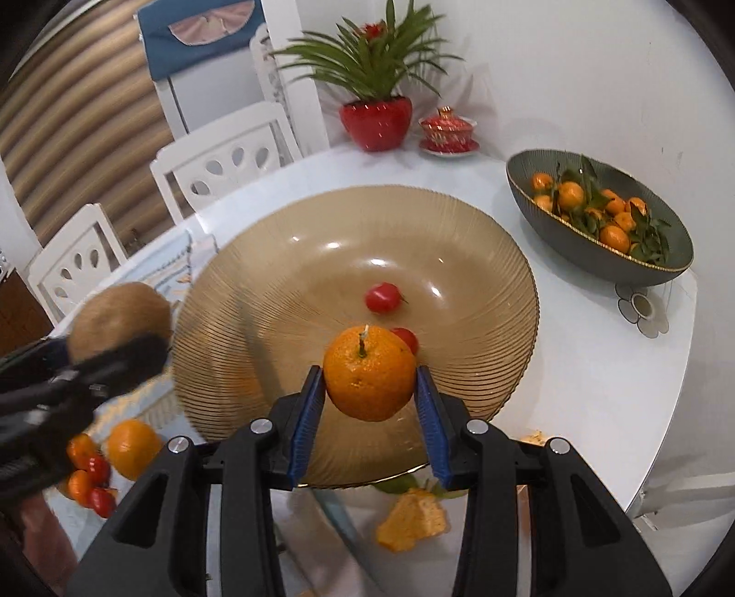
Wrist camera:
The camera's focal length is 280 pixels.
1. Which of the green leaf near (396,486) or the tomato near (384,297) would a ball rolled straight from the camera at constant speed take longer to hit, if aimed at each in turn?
the tomato
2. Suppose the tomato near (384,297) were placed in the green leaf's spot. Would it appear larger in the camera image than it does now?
yes
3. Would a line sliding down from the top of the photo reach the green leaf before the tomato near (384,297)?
no
